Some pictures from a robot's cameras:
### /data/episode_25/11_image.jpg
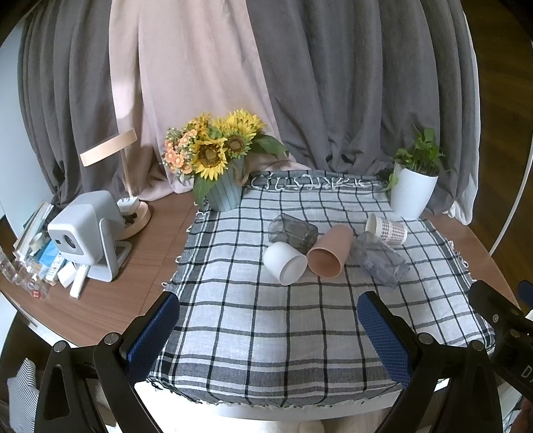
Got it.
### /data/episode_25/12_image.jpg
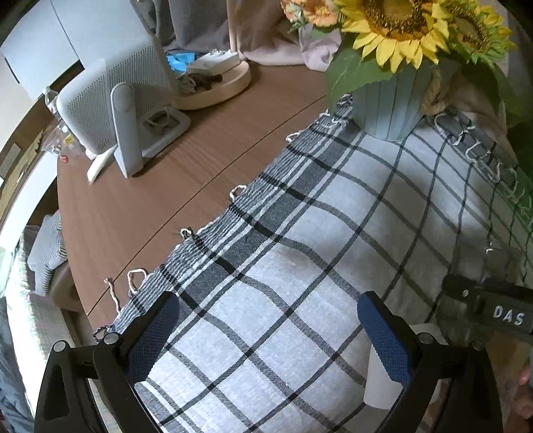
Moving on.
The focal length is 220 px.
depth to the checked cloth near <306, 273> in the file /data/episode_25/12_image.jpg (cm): 19.3
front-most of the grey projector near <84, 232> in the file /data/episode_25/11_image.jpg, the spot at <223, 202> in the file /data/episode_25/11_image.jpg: grey projector near <84, 232> in the file /data/episode_25/11_image.jpg
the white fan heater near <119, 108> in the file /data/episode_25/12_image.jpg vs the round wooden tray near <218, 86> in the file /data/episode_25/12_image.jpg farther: round wooden tray
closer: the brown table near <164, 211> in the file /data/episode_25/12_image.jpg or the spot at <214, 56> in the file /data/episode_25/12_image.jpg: brown table near <164, 211> in the file /data/episode_25/12_image.jpg
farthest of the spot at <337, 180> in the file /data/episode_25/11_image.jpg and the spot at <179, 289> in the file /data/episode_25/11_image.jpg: spot at <337, 180> in the file /data/episode_25/11_image.jpg
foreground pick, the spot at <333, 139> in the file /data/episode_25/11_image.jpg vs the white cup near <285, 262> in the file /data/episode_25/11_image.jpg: white cup near <285, 262> in the file /data/episode_25/11_image.jpg
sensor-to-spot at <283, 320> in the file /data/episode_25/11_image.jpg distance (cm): 33.6
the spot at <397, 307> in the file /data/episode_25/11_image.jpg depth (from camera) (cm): 32.7
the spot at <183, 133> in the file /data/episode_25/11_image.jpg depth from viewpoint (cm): 45.3
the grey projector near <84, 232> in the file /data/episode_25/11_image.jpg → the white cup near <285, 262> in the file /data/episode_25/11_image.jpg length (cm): 40.8
